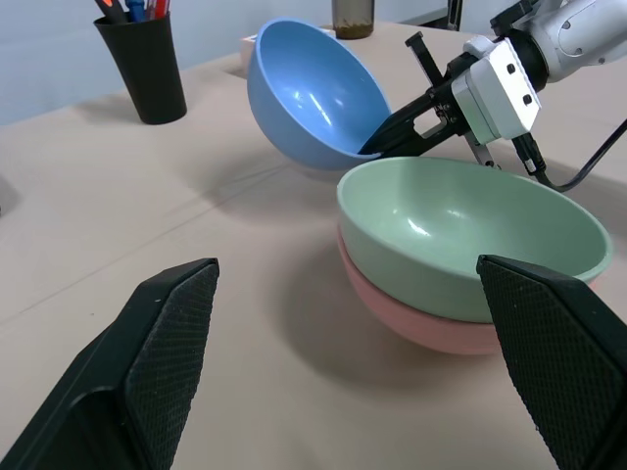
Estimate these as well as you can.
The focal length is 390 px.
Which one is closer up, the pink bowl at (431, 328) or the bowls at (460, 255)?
The pink bowl.
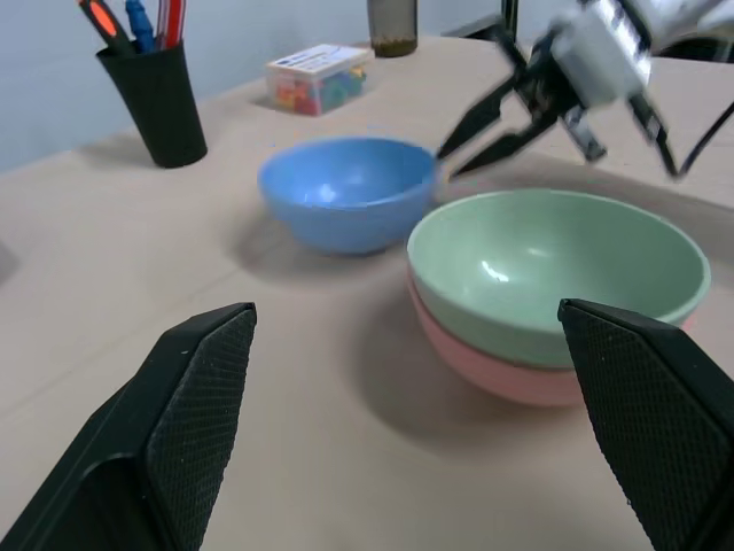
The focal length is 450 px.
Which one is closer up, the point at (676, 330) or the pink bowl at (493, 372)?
The point at (676, 330).
